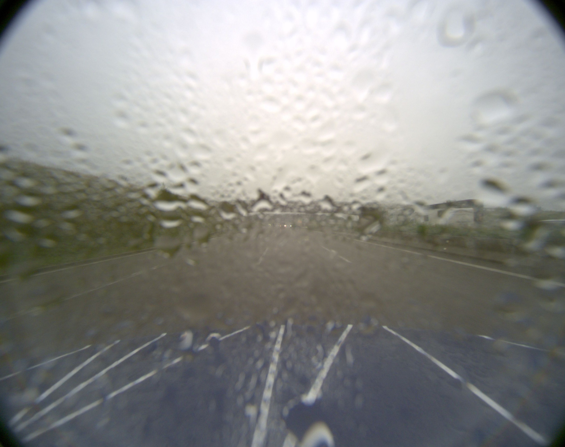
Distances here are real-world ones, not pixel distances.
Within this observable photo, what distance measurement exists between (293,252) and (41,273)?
10888 millimetres

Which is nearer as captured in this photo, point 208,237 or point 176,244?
point 176,244

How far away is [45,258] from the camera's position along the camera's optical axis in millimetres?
10737

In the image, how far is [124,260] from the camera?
33.8 feet

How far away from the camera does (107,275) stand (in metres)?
7.08

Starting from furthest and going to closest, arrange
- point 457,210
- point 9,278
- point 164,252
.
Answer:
1. point 457,210
2. point 164,252
3. point 9,278

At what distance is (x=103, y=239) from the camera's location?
15.3 metres

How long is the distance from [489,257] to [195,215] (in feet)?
134

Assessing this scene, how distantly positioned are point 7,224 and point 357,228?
81.9ft

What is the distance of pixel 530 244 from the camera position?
6256 millimetres

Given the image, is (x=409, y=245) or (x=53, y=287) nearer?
(x=53, y=287)

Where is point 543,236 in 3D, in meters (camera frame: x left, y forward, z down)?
(-8.10, 6.18, 0.32)

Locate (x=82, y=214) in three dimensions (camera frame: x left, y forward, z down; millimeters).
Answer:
(16301, 16110, -888)

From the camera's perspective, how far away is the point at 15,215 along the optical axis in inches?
468

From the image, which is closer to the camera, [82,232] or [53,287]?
[53,287]

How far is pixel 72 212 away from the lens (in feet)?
51.0

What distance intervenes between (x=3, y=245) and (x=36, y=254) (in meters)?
1.19

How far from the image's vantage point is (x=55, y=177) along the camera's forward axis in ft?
62.9

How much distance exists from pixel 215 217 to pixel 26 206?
3854 centimetres

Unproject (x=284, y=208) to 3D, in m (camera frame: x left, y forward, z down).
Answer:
(-0.20, 65.72, -5.51)

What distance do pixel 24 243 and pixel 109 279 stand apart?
9.26 meters

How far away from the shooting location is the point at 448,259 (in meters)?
8.85

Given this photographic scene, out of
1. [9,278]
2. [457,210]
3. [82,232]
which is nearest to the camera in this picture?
[9,278]
